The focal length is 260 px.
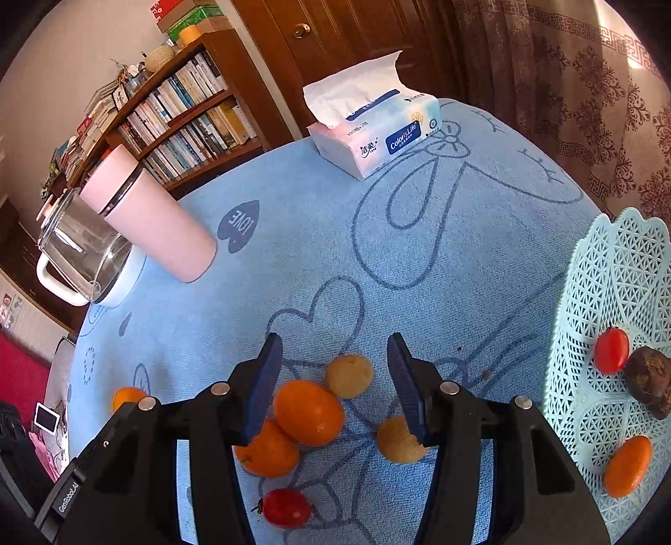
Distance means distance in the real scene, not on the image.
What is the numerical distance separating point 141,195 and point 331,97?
206 mm

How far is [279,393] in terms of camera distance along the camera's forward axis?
130 mm

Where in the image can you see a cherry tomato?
(285,507)

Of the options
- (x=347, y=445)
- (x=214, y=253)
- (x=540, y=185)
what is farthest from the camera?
(x=214, y=253)

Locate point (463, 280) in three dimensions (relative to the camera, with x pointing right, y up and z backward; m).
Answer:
(0.086, -0.004, -0.155)

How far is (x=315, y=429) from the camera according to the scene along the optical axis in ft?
0.376

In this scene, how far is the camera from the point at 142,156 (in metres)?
0.981

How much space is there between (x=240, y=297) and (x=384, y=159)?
191 mm

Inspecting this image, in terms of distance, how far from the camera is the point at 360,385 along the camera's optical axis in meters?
0.132

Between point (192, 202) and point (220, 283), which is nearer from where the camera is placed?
point (220, 283)

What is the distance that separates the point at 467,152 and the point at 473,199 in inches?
2.80

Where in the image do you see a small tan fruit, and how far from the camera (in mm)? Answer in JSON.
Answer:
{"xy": [349, 375], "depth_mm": 131}

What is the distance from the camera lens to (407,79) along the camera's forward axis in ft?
2.629

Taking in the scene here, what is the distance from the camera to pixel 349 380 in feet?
0.429

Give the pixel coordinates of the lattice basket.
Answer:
(617, 294)

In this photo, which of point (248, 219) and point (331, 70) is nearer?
point (248, 219)

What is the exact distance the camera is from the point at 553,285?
0.127m

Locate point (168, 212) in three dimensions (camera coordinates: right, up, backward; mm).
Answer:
(-158, 60, -207)

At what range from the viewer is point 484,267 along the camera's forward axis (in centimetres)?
15.4

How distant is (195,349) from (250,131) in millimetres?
1004
